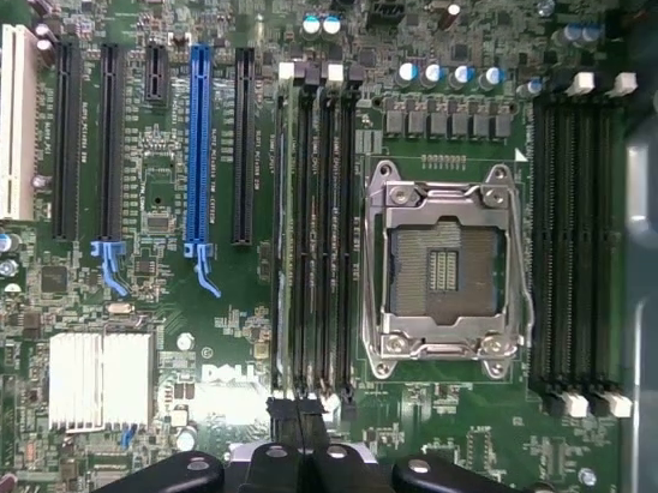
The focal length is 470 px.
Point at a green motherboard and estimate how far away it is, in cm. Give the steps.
Position in the image: (253, 312)
Edges: (13, 234), (617, 234)
Span in the image = 617 - 13 = 604 px
Physical span ≈ 29.3 cm
Depth = focal length * physical span / span in the image = 470 * 29.3 / 604 = 22.8 cm
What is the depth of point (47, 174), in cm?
22.2
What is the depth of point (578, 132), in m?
0.229
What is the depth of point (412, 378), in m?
0.228
